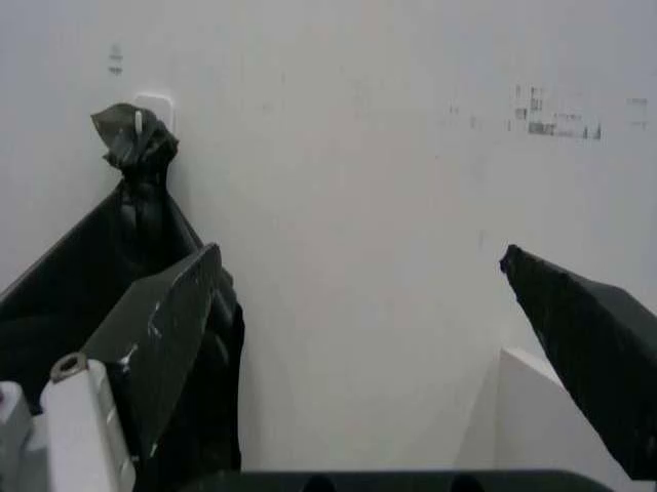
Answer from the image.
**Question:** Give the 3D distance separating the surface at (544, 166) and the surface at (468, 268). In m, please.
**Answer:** Roughly 0.153 meters.

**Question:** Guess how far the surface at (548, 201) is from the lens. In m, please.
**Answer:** Estimated at 0.465 meters.

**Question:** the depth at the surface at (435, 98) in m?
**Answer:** It's about 0.453 meters away.

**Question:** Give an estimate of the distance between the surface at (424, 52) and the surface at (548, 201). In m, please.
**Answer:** They're about 0.234 meters apart.

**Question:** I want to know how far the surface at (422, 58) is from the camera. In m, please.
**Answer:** Approximately 0.451 meters.

